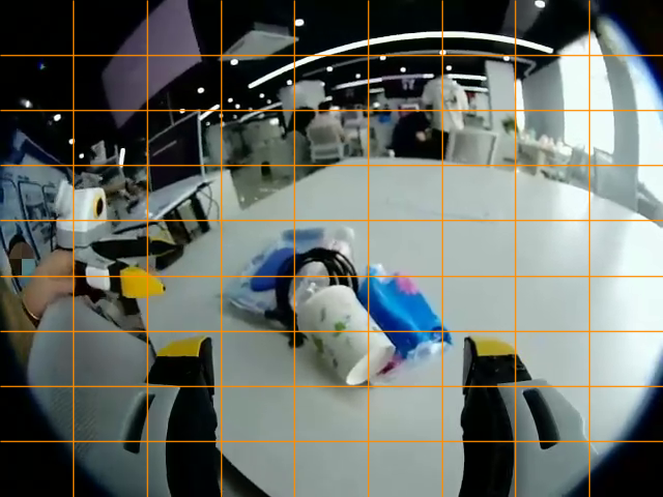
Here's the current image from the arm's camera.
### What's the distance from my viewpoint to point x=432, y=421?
Roughly 5.3 inches.

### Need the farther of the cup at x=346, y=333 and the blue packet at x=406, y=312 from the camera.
The blue packet lies farther out.

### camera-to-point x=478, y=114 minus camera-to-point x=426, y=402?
Estimated 143.7 inches.

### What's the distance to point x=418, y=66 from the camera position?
The camera is 149.6 inches from point x=418, y=66.

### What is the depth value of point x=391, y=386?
About 7.0 inches from the camera.

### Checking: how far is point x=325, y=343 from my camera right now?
Roughly 6.9 inches.

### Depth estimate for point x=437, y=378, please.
Maybe 6.7 inches.

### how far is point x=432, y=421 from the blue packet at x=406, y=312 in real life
The distance is about 4.8 inches.

